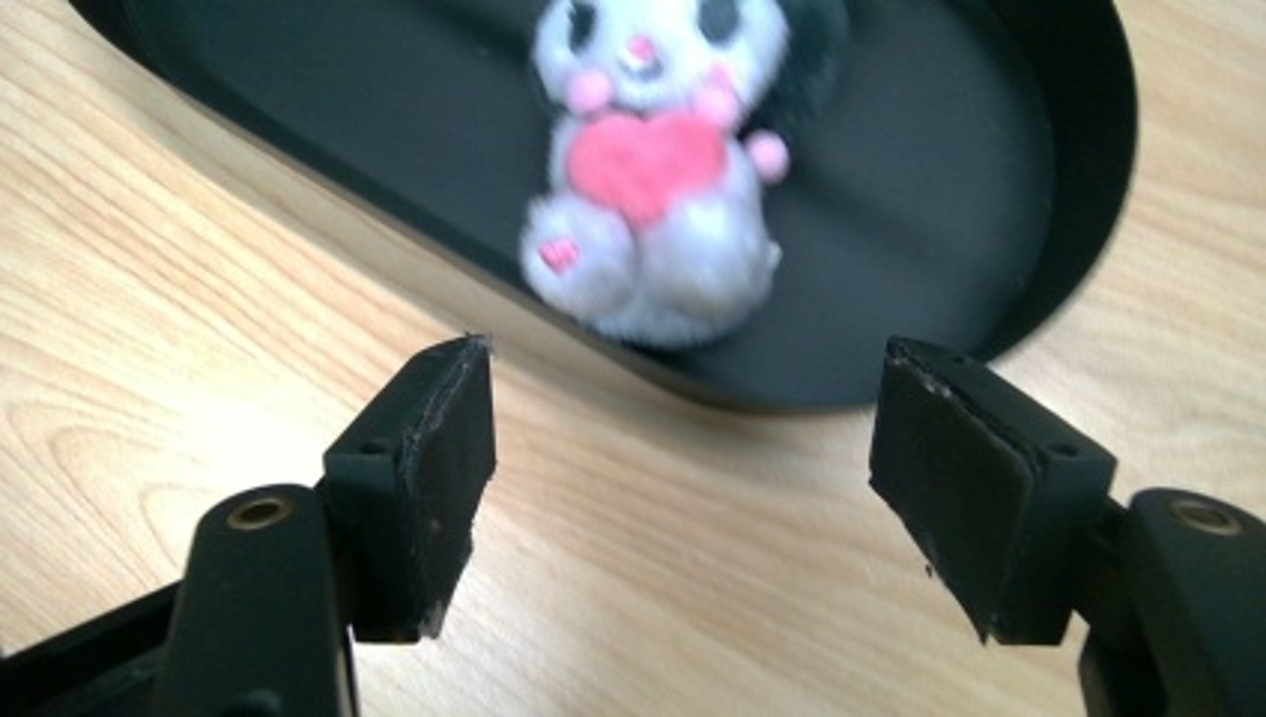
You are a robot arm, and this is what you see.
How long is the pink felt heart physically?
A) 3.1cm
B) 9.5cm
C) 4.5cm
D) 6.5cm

A

